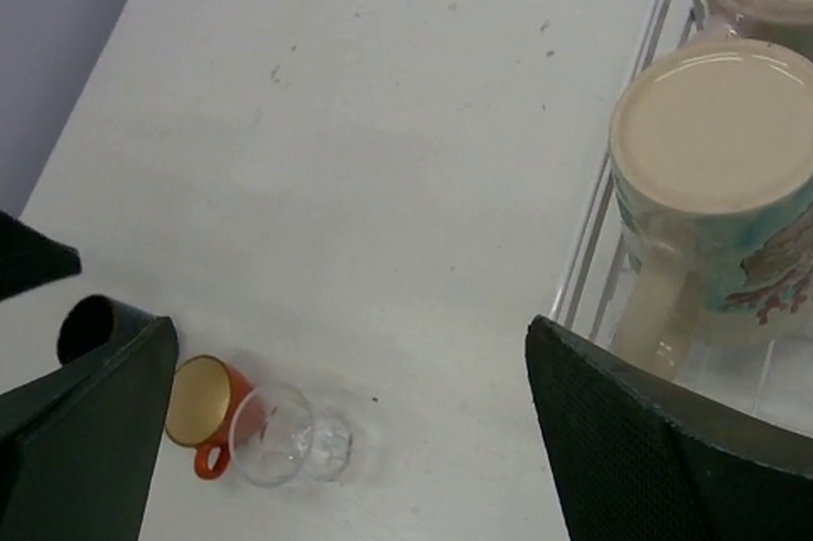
* **the orange cup at pixel (x=209, y=390) lateral offset from jaws:** left 9.8 centimeters
* **the beige mug at pixel (x=722, y=132) left or right of hand:** right
* **TCP to the rack at pixel (x=808, y=381) along tool axis:** 8.0 centimeters
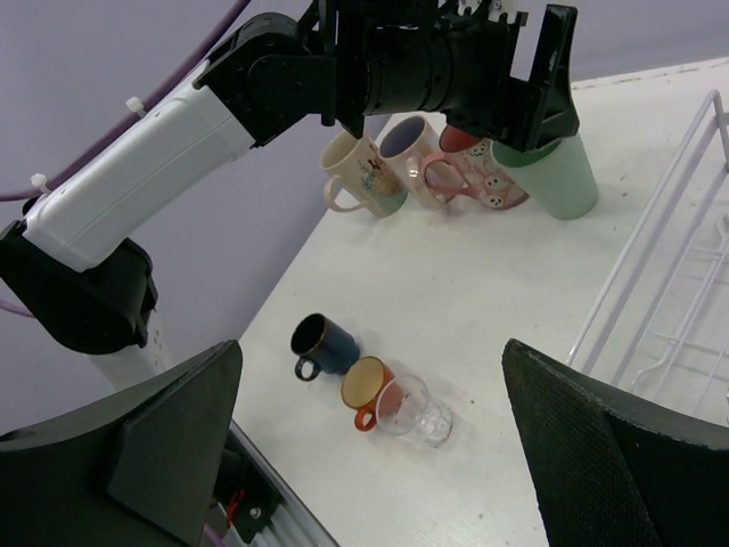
* **the orange cup at pixel (x=362, y=384) lateral offset from jaws:** left 1.1 centimeters
* **the dark blue mug at pixel (x=322, y=344) left or right of hand:** left
* **TCP to the pale green cylindrical tumbler at pixel (x=555, y=176) along tool axis:** 30.2 centimeters
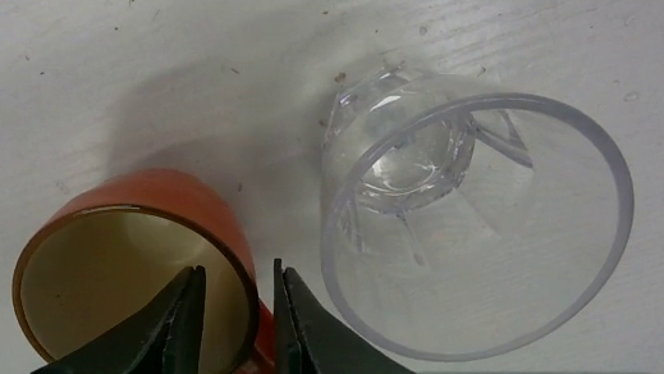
* **the orange cup at pixel (x=110, y=249) lateral offset from jaws:** left 4.1 centimeters
* **TCP to the orange cup at pixel (x=110, y=249) along tool axis:** 1.9 centimeters
